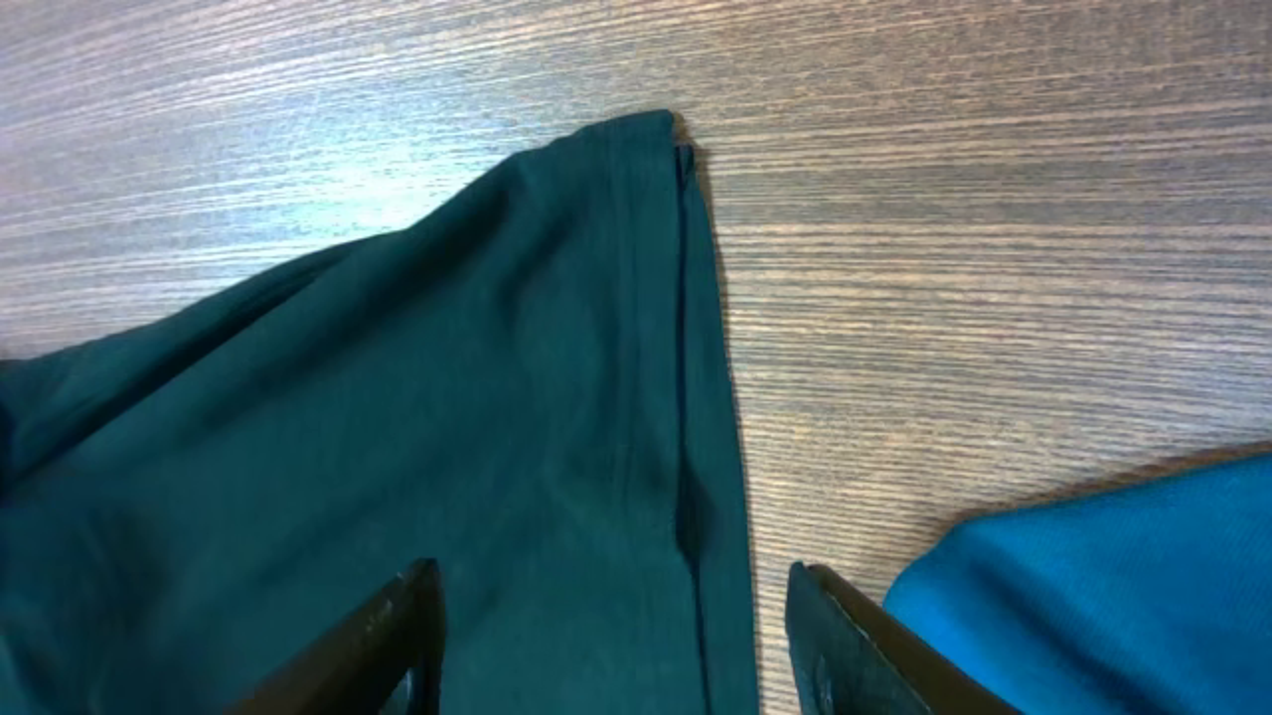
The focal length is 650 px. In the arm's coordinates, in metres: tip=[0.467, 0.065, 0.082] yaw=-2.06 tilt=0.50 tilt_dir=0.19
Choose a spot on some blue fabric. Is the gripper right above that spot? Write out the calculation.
Blue fabric: at (1088, 598)
Spot straight below the gripper: (737, 467)
Error right in the image ~ 0.082 m
Error up in the image ~ -0.023 m
Image right, in the arm's axes = (cos(yaw), sin(yaw)) = (cos(-2.06), sin(-2.06)) = (-0.470, -0.883)
Image up, in the arm's axes = (-sin(yaw), cos(yaw)) = (0.883, -0.470)
Move = error right * image right + error up * image up = 0.082 * (-0.470, -0.883) + (-0.023) * (0.883, -0.470) = (-0.059, -0.062) m
Goal = tip + move = (0.467, 0.065) + (-0.059, -0.062) = (0.408, 0.003) m
Length of the move = sqrt((-0.059)**2 + (-0.062)**2) = 0.086 m
Lined up (within 0.02 m)? 0.086 >= 0.02, so no
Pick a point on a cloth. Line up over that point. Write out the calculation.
Cloth: at (444, 396)
Spot straight below the gripper: (737, 467)
Error right in the image ~ -0.099 m
Error up in the image ~ 0.015 m
Image right, in the arm's axes = (cos(yaw), sin(yaw)) = (cos(-2.06), sin(-2.06)) = (-0.470, -0.883)
Image up, in the arm's axes = (-sin(yaw), cos(yaw)) = (0.883, -0.470)
Move = error right * image right + error up * image up = -0.099 * (-0.470, -0.883) + 0.015 * (0.883, -0.470) = (0.060, 0.080) m
Goal = tip + move = (0.467, 0.065) + (0.060, 0.080) = (0.527, 0.145) m
Length of the move = sqrt(0.060**2 + 0.080**2) = 0.100 m
Already lined up (within 0.02 m)? 0.100 >= 0.02, so no
